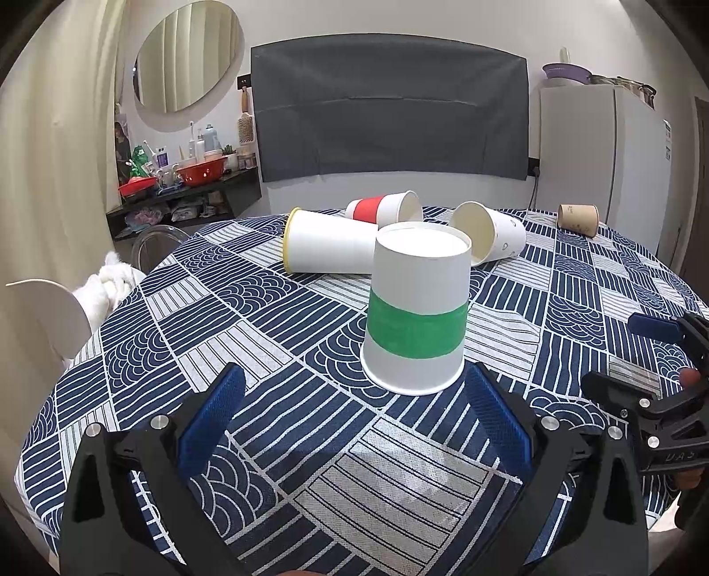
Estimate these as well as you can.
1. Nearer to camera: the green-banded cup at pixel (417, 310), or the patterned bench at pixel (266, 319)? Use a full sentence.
Measured from the camera, the closer of the green-banded cup at pixel (417, 310) and the patterned bench at pixel (266, 319) is the green-banded cup.
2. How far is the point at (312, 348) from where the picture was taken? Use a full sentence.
The point at (312, 348) lies at roughly 20.3 cm from the camera.
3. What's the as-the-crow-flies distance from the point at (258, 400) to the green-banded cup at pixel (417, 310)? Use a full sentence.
A string stretched from the point at (258, 400) to the green-banded cup at pixel (417, 310) would measure 11.5 cm.
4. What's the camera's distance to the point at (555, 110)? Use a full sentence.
Seen from the camera, the point at (555, 110) lies at a depth of 74.0 cm.
